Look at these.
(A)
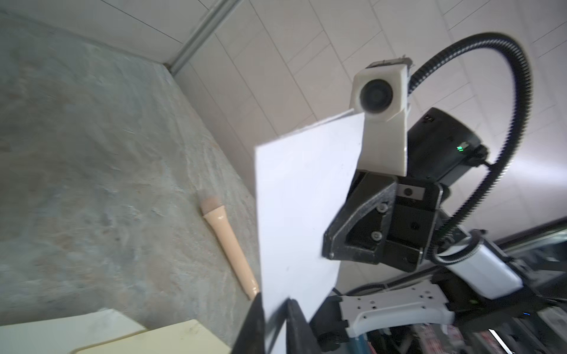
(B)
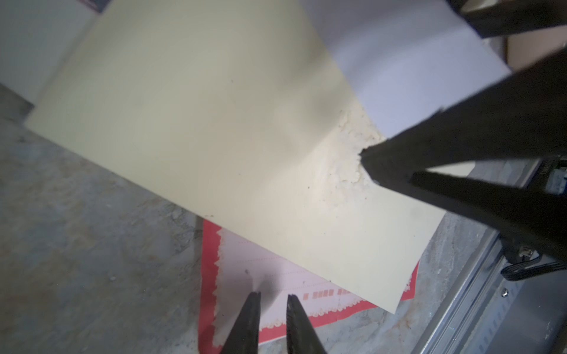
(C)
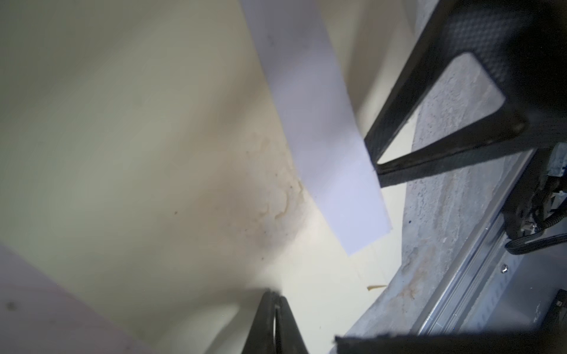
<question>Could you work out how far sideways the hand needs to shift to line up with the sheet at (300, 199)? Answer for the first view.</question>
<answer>About 1.0 centimetres to the right.</answer>
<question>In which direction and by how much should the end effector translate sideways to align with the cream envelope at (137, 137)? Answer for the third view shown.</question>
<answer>Just about 4.1 centimetres to the left.</answer>
